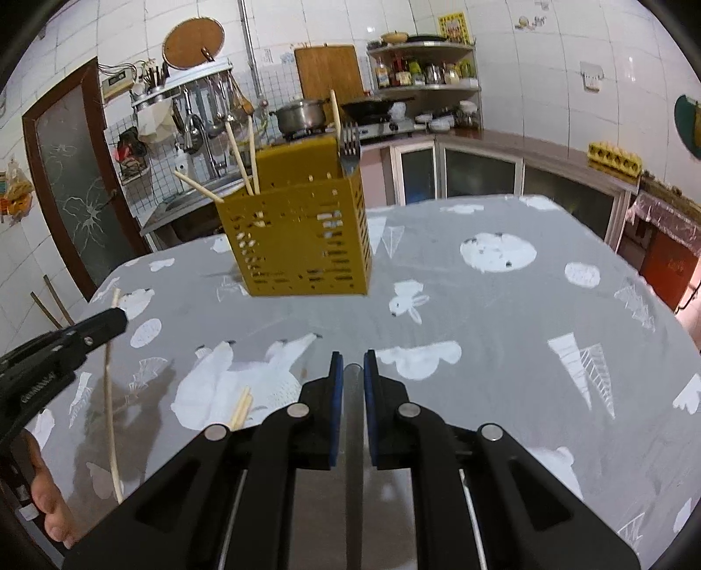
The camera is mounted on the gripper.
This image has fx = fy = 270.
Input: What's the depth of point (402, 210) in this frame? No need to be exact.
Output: 17 inches or so.
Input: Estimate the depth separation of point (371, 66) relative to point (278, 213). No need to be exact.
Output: Estimated 45 inches.
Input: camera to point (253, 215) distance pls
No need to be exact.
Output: About 10 inches.
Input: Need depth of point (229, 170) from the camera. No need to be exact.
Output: 51 inches.
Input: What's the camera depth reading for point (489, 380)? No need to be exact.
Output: The depth is 7 inches.
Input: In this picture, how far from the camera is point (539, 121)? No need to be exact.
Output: Around 43 inches.
